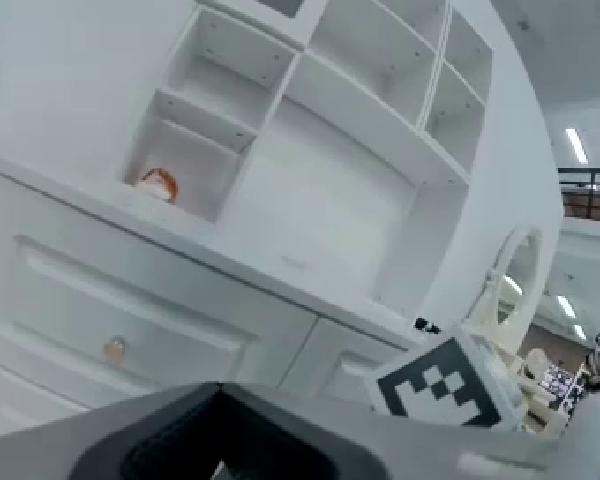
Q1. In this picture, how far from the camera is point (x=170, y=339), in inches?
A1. 9.3 in

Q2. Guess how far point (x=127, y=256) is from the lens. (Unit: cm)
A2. 21.0 cm

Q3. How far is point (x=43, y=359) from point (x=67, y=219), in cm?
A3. 16.2 cm

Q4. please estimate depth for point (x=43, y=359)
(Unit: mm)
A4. 179 mm

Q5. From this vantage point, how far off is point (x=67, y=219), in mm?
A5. 182 mm

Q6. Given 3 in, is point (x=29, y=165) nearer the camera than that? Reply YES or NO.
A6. NO

